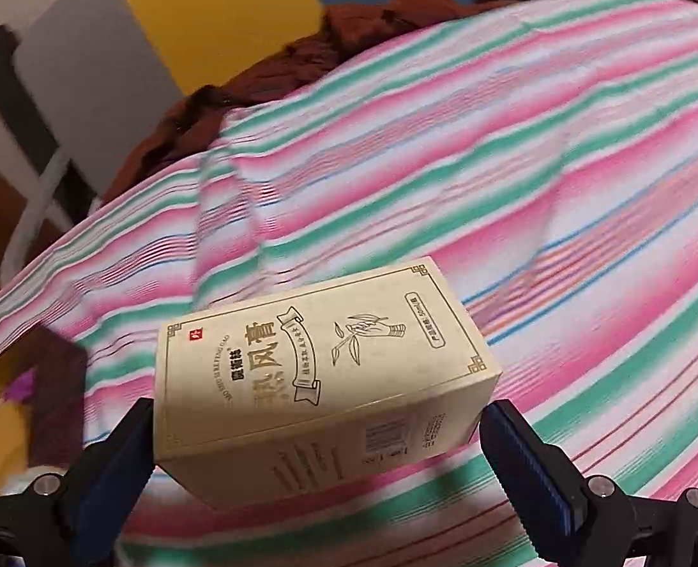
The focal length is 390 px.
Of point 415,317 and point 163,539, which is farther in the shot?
point 163,539

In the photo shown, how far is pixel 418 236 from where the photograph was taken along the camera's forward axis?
0.769 ft

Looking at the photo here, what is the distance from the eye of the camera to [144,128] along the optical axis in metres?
0.818

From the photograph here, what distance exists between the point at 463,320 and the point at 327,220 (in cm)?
17.0

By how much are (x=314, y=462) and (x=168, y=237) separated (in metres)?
0.283

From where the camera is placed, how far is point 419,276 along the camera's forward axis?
12.5 centimetres

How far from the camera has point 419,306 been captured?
0.116m

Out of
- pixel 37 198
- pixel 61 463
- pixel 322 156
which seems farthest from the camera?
pixel 37 198

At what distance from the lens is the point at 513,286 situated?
19.7 centimetres

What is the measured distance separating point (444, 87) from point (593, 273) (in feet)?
0.712

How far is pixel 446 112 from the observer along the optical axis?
294mm

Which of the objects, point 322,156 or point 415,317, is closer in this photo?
point 415,317

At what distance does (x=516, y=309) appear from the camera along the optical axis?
18.9 centimetres

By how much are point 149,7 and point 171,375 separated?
0.907 m

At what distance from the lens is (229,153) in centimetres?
33.2

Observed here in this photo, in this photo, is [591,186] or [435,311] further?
[591,186]

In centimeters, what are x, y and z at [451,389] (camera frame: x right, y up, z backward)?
(2.6, -2.7, -9.6)

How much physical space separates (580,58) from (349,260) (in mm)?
308

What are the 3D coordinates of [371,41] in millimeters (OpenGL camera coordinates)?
(35, 320, -451)

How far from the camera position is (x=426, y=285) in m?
0.122

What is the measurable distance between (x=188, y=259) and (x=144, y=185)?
6.61 inches

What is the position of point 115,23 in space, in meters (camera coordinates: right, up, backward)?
(-0.514, 0.598, -0.629)

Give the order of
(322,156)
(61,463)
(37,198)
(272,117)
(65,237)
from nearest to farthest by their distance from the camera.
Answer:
(61,463)
(322,156)
(272,117)
(65,237)
(37,198)
